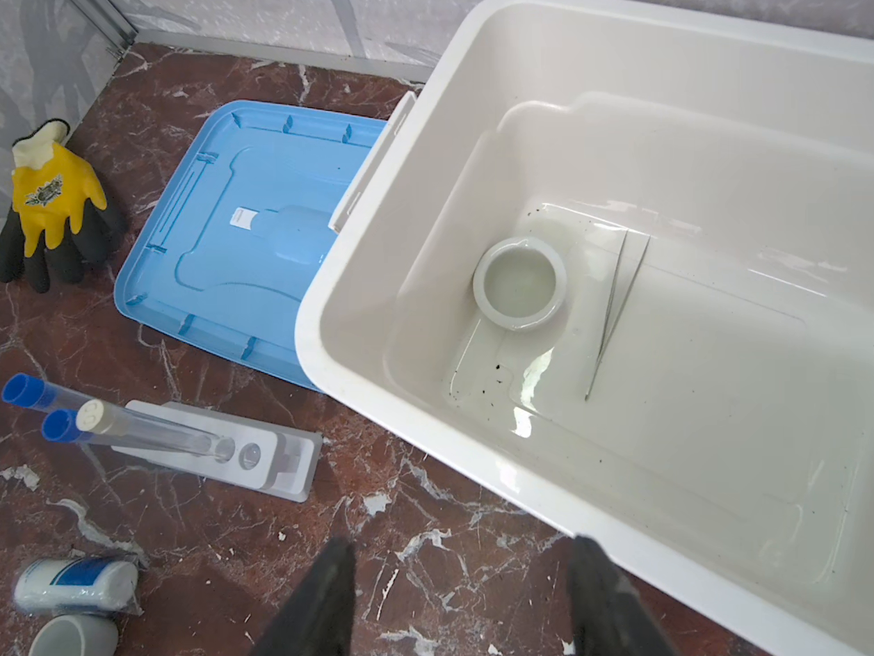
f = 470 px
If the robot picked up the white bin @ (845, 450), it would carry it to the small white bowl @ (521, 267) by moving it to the left in the frame.
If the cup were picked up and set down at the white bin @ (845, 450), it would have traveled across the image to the right.
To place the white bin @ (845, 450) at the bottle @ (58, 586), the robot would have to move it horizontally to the left in the image.
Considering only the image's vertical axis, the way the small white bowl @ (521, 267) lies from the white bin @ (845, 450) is up.
